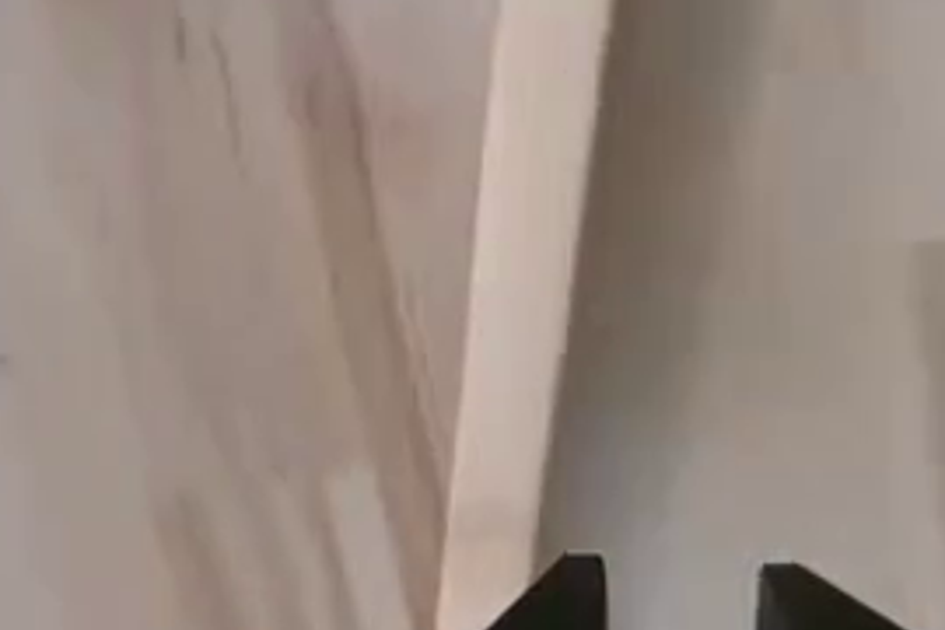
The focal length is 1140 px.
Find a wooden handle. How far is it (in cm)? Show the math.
Location: (540, 299)
Endpoints: (478, 223), (579, 236)
Size in the image = √((579 - 478)² + (236 - 223)²) = 102 px
Actual size ≈ 1.6 cm
Distance = focal length · actual size / size in the image = 1140 · 1.6 / 102 = 17.9 cm
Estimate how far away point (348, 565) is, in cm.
19.8
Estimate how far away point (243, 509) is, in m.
0.197
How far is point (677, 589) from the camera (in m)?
0.199
